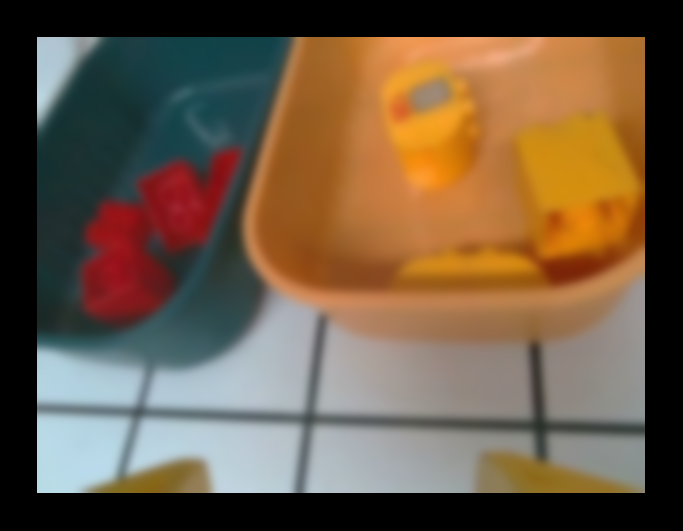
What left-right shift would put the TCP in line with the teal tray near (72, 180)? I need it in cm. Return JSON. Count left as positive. {"left_cm": 17.0}
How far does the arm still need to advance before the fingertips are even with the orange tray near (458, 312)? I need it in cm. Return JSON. {"answer_cm": 8.6}
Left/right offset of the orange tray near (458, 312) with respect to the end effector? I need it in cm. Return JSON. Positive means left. {"left_cm": -4.2}
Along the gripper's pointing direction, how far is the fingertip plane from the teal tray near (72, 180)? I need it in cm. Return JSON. {"answer_cm": 26.0}
